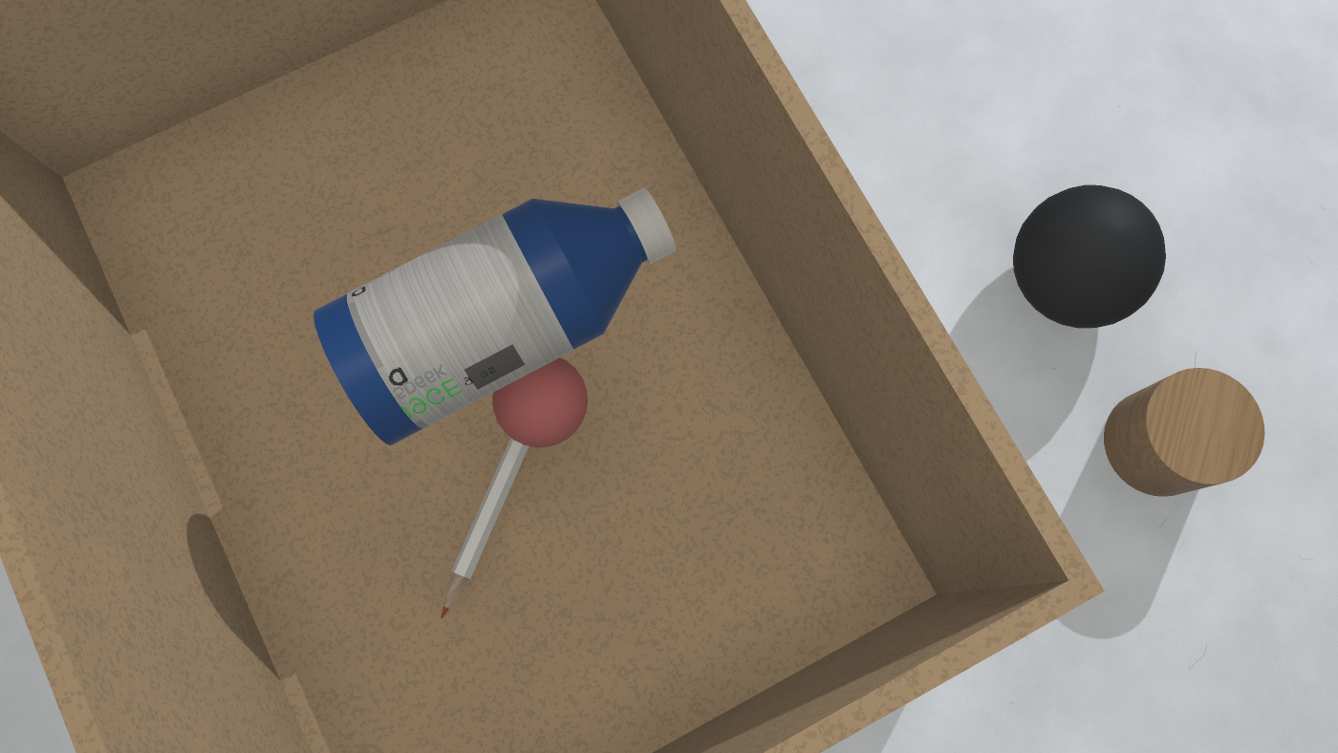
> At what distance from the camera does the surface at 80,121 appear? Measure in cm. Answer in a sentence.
It's roughly 51.3 centimetres from the lens.
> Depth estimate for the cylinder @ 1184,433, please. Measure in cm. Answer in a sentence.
I'd say 47.2 centimetres.
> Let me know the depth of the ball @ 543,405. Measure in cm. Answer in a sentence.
Its depth is about 46.7 centimetres.
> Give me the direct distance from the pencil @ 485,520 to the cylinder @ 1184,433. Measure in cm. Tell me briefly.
Approximately 31.5 centimetres.
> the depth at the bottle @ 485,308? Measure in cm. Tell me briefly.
Around 42.4 centimetres.
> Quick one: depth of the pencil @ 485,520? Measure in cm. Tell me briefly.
About 49.7 centimetres.
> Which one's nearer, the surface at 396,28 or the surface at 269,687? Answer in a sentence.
The surface at 269,687 is closest.
